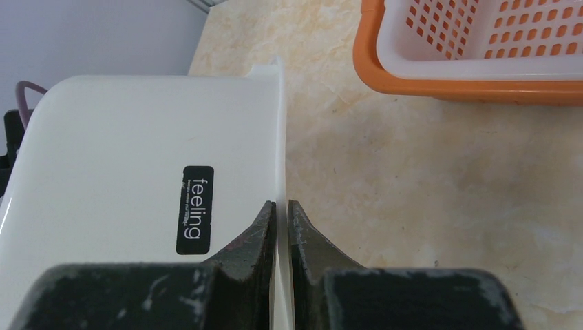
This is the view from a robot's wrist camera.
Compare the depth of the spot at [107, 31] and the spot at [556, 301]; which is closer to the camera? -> spot at [556, 301]
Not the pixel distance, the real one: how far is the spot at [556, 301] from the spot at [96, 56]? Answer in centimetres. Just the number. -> 90
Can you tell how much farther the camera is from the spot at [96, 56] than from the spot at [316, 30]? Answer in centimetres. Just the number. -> 24
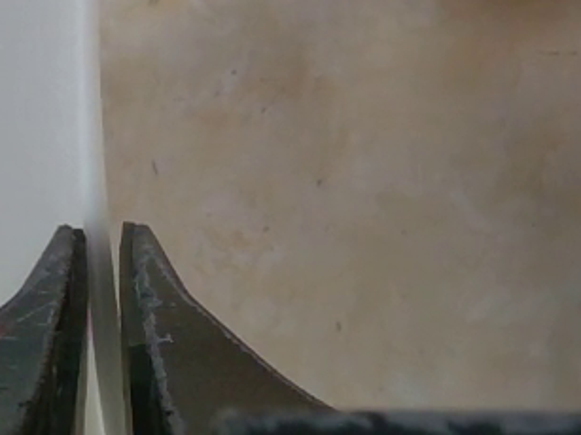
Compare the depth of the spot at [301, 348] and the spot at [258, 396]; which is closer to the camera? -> spot at [258, 396]
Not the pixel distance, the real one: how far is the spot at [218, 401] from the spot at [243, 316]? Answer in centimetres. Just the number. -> 25
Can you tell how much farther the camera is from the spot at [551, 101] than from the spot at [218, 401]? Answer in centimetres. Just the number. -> 21
